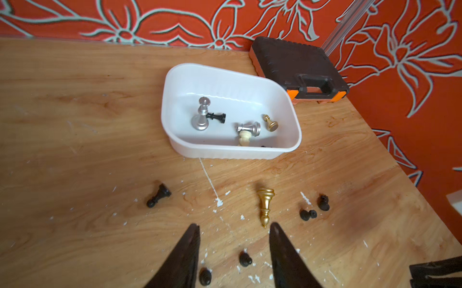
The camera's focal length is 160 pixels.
From the camera's view, to sweep the gold pawn seen at 265,193 away from the gripper, do you sweep to the left?
no

Tapping the gold pawn seen at 265,193 on its right side as the camera sees it: will that move the gold pawn seen at 265,193 away from the small black pawn seen at 162,193?
no

